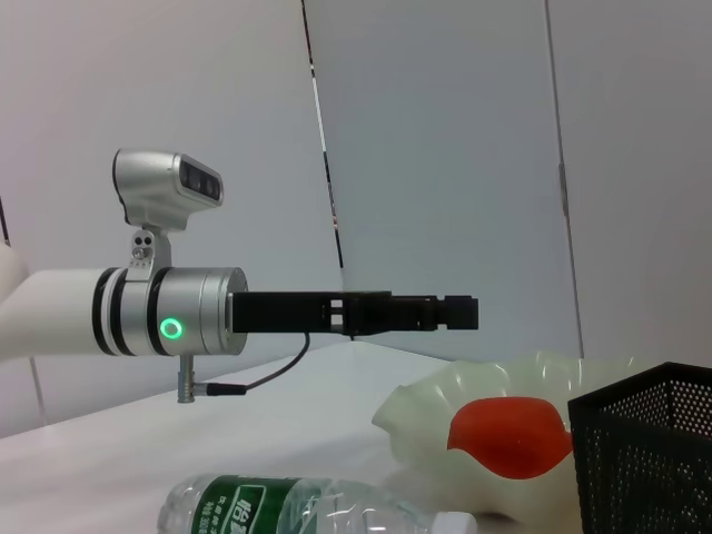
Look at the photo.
Q1. Depth estimate for point x=224, y=32, please. In millimetres, please. No need to be exact. Answer in a sentence.
A1. It's about 853 millimeters away.

Q2. Given 400 millimeters, is point x=595, y=56 nearer the camera than that?
A2. No.

Q3. Which is further off, point x=504, y=401 or point x=324, y=37? Tell me briefly.
A3. Point x=324, y=37.

Q4. What's the distance to point x=275, y=217 from the camera position in millimetres? No need to be exact. Tell me briefly.
A4. 899 millimeters from the camera.

Q5. Relative to the camera, is point x=669, y=467 nearer than point x=96, y=376?
A5. Yes.

Q6. Length of the straight line joining point x=595, y=56 and point x=669, y=467 in millimetres? No need to be exact. Answer in a sentence.
A6. My estimate is 385 millimeters.

